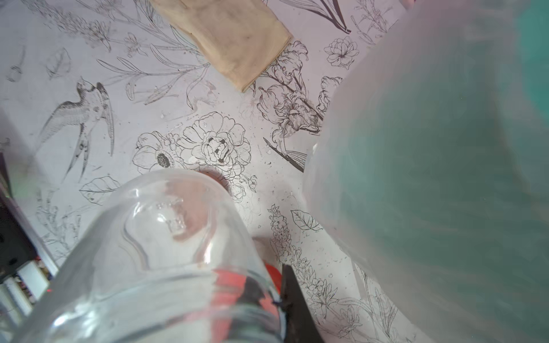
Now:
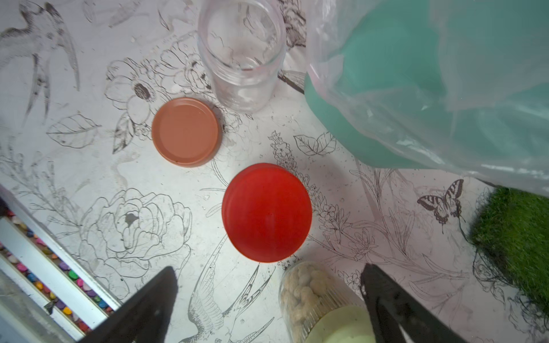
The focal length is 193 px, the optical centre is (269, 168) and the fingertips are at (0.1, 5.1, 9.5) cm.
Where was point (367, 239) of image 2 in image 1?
[352, 317]
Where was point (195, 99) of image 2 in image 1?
[206, 171]
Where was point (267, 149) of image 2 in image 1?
[265, 221]
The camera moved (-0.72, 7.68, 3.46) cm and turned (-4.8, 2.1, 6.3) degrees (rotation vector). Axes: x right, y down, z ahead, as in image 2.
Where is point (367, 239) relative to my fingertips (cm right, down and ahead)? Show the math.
Same point in image 1: (352, 317)
Lens distortion: small, but non-square pixels can throw off triangulation
Depth by eye ≈ 28.8 cm
Right of the camera ≈ 14.7 cm
Down from the camera ≈ 10.0 cm
From the fingertips = (right, down, depth) - fingertips = (14.7, 10.0, 28.8) - (0.1, 5.1, 9.5) = (14.6, 4.9, 19.3) cm
Is that point where the fingertips would close? no
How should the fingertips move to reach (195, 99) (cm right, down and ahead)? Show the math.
Same point in image 1: (206, 171)
Lens distortion: small, but non-square pixels can throw off triangulation
Depth by eye ≈ 24.4 cm
Right of the camera ≈ -9.3 cm
Down from the camera ≈ -8.1 cm
From the fingertips = (right, down, depth) - fingertips = (-9.3, -8.1, 24.4) - (0.1, 5.1, 9.5) = (-9.4, -13.2, 14.9) cm
Is that point where the fingertips would close? no
